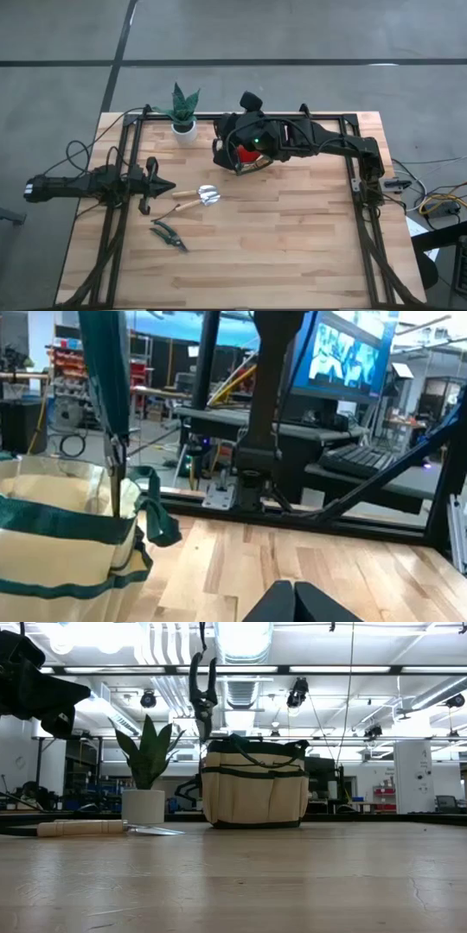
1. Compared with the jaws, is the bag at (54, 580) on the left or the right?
Left, I think.
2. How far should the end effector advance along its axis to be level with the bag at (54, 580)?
Close to 171 millimeters.
